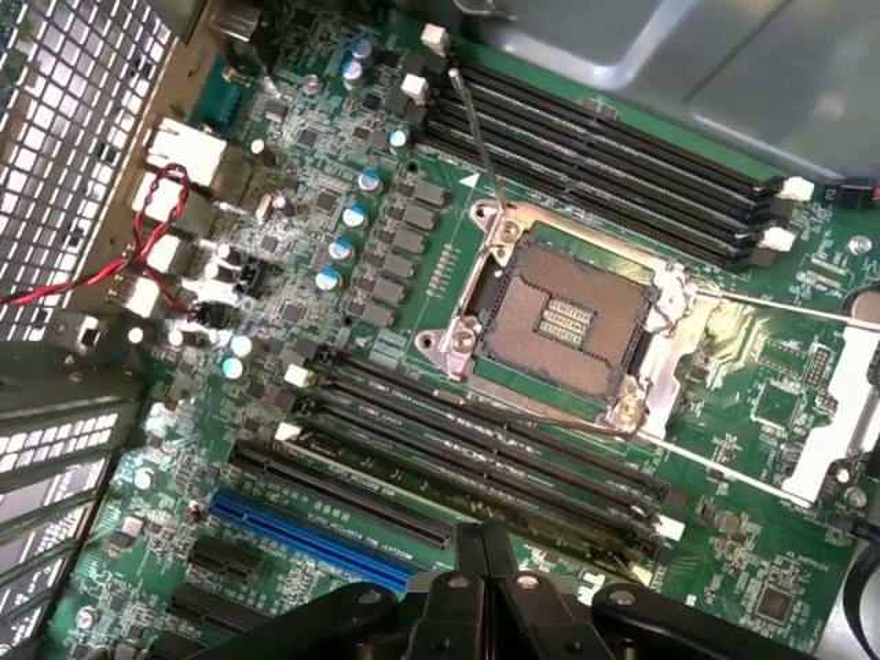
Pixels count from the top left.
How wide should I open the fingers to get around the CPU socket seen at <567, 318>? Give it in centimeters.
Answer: around 5.8 cm
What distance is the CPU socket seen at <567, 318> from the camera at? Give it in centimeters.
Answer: around 21.6 cm
